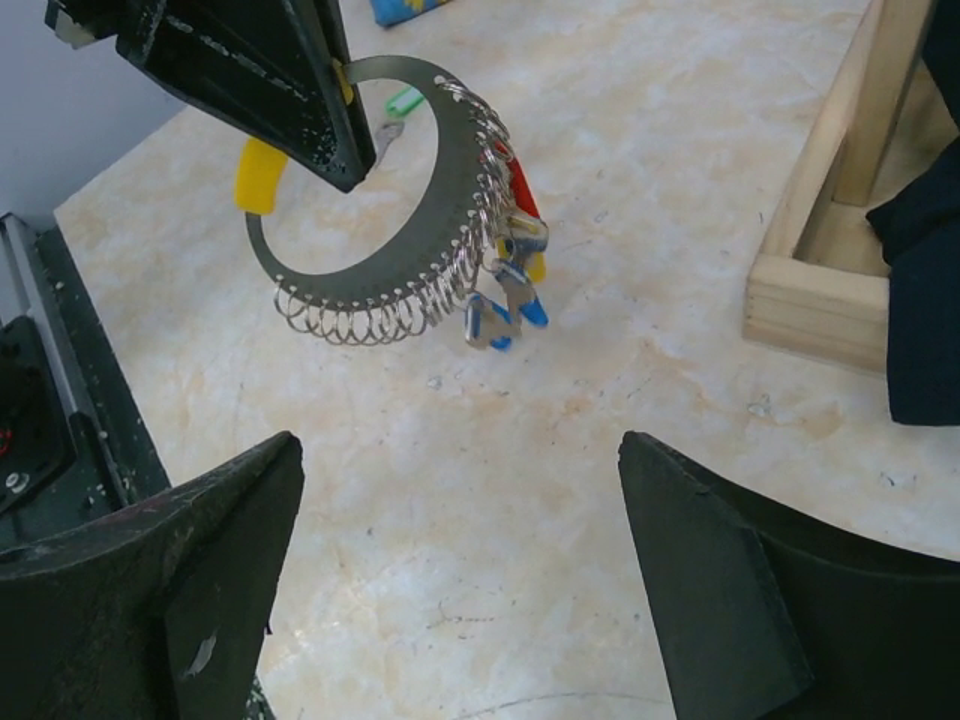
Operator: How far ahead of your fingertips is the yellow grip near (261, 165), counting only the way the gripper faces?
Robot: 0.13 m more.
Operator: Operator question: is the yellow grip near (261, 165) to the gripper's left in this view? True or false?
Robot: True.
